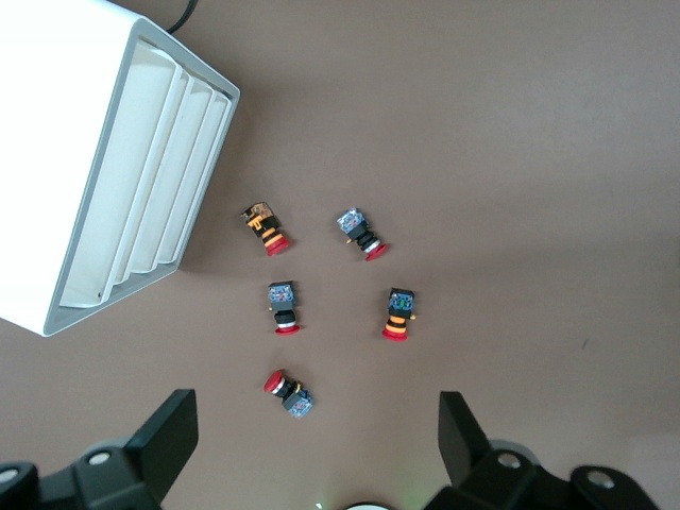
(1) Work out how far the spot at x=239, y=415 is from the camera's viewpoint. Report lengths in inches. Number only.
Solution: 27.2
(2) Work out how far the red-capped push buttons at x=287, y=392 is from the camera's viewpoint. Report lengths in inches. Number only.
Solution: 25.9
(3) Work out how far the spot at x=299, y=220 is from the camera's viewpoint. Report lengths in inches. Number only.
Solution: 24.5
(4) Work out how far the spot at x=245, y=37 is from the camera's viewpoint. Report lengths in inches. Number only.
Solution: 22.5
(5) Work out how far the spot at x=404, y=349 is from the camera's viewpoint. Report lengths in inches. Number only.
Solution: 25.9
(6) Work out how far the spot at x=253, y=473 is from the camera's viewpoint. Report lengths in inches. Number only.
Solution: 28.0
